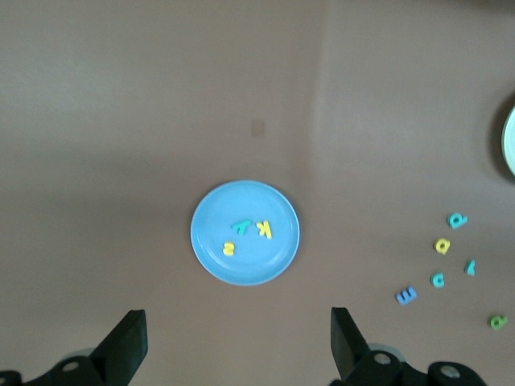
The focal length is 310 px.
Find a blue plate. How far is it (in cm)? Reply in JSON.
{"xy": [265, 201], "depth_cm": 57.4}
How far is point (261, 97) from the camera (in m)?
0.544
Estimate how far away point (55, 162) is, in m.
0.558
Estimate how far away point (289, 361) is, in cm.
64.8
